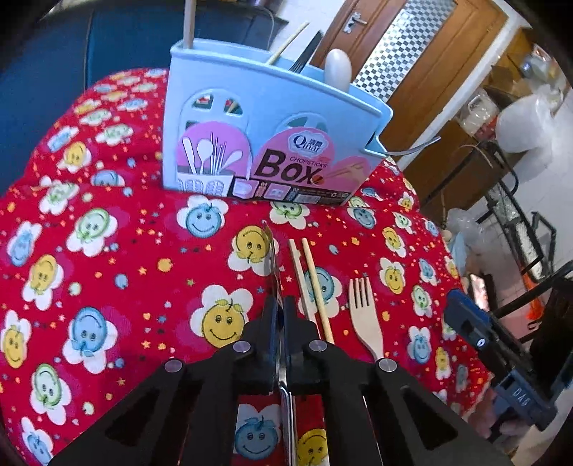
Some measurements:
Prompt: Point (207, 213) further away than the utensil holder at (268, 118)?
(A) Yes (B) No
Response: (A) Yes

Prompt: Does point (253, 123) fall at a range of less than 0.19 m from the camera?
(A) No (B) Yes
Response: (B) Yes

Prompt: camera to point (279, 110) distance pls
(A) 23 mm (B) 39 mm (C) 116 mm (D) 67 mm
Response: (C) 116 mm

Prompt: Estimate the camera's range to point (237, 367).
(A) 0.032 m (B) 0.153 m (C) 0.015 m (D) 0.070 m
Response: (D) 0.070 m

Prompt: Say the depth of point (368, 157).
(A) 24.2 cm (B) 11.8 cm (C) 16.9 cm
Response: (C) 16.9 cm

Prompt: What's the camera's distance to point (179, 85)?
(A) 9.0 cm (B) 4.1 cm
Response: (A) 9.0 cm

